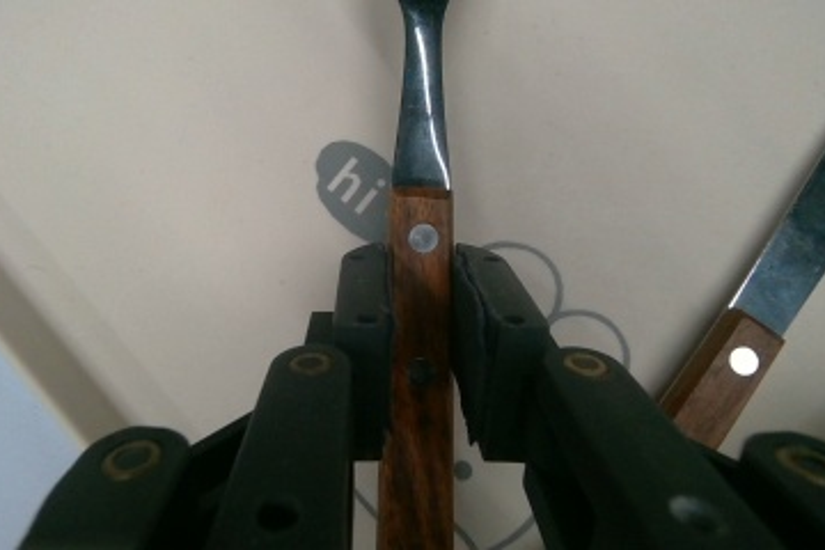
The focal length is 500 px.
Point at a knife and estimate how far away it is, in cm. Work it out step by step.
Position in the image: (800, 260)
Edge pixels: (760, 255), (812, 289)
Size in pixels = √((812 - 760)² + (289 - 255)²) = 62 px
Physical size ≈ 1.3 cm
Depth = focal length · physical size / size in pixels = 500 · 1.3 / 62 = 10.5 cm
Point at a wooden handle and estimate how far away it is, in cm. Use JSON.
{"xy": [420, 260], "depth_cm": 9.3}
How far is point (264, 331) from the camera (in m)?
0.12
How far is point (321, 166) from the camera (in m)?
0.12
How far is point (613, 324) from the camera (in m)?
0.12
